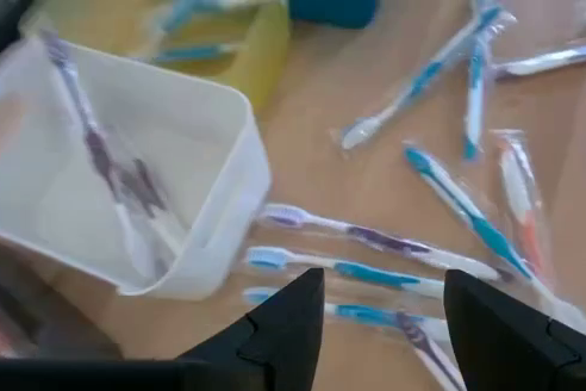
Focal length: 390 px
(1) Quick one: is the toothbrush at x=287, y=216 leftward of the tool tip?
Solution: Yes
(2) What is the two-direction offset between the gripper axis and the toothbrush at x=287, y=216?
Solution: Left: 5.6 centimetres, down: 4.2 centimetres
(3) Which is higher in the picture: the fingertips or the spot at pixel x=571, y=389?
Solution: The fingertips
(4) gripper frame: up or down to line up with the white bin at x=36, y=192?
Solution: Down
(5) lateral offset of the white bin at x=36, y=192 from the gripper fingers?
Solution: Left: 26.5 centimetres
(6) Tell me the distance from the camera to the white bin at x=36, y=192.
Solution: 31.1 centimetres
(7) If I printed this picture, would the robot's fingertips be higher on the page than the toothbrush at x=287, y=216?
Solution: No
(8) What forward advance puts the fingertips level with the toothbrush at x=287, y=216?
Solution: 17.6 centimetres
